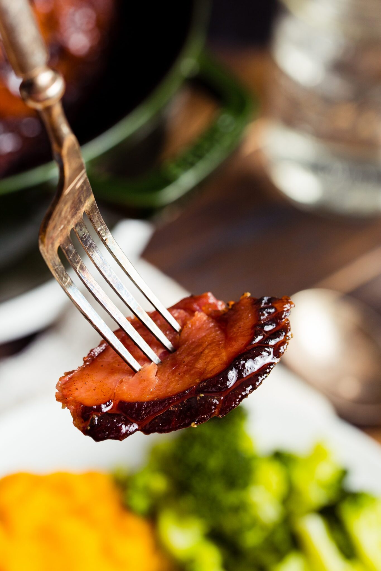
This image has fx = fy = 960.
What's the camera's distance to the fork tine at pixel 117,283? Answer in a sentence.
It's roughly 248 mm from the lens.
